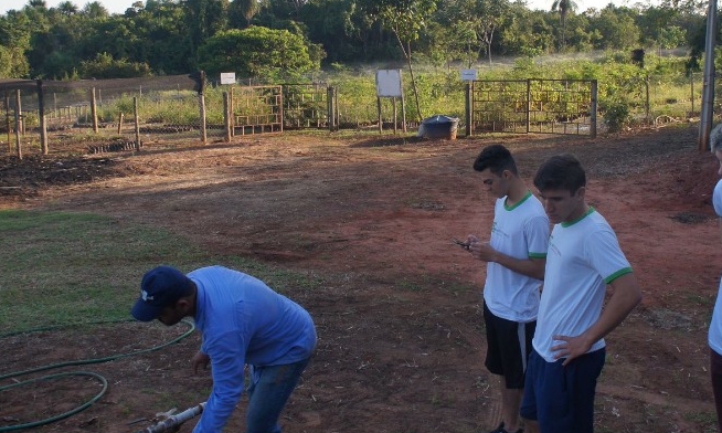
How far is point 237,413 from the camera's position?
5121 mm

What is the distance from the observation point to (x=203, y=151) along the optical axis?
21.7m

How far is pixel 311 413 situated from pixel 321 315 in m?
2.00

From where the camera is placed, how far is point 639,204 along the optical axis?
12511 mm

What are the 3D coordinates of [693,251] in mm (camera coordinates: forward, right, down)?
(9348, 4285, 451)

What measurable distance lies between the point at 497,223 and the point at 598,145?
17.3 metres

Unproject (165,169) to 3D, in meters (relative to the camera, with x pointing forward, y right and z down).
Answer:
(18.36, -4.67, -1.14)

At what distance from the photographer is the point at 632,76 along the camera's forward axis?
30.6 m

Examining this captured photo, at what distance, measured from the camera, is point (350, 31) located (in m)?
49.7

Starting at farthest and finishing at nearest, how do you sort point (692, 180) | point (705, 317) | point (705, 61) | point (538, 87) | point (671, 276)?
1. point (538, 87)
2. point (705, 61)
3. point (692, 180)
4. point (671, 276)
5. point (705, 317)

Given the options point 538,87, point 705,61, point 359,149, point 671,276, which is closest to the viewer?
point 671,276

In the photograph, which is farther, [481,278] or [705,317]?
[481,278]

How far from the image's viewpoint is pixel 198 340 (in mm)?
6528

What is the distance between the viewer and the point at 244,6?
177 feet

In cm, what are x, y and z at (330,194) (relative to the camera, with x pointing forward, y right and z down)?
(1402, -55, -41)

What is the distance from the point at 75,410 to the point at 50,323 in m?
2.21

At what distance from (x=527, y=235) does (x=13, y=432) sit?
3.52 metres

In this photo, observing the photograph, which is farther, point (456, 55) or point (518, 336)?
point (456, 55)

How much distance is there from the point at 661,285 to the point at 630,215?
411 cm

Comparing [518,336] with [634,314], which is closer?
[518,336]

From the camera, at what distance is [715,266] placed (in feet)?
28.0

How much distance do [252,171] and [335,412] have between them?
12967 mm

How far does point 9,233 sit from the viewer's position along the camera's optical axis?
11481 mm
